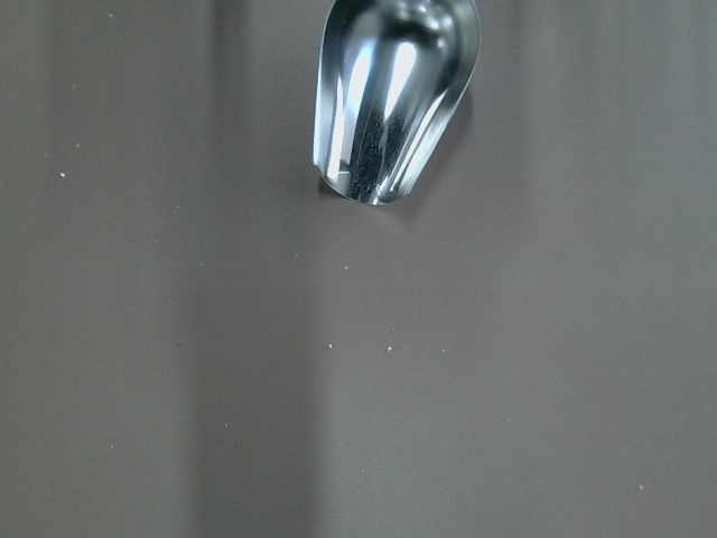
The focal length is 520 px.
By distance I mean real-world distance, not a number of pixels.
**The spot at (320, 201) and the spot at (351, 336): distance? No need to be exact.**
Approximately 10 centimeters.

**Depth estimate for the spot at (351, 336), please. No need to be exact.**
36 centimeters, roughly.

**Camera distance of the spot at (534, 362)? No need to be exact.**
Depth: 35 centimeters.

**Depth to the spot at (320, 201), please. No need to be exact.**
36 centimeters from the camera.

**Checking: how far is the spot at (413, 380) from the spot at (607, 490)? No need to be exact.**
The distance is about 15 centimeters.

**Camera distance of the spot at (413, 380)? No need to be exact.**
Somewhere near 36 centimeters.

**Distance between the spot at (534, 362) and the spot at (315, 111) please
No need to be exact.**
23 centimeters or so.

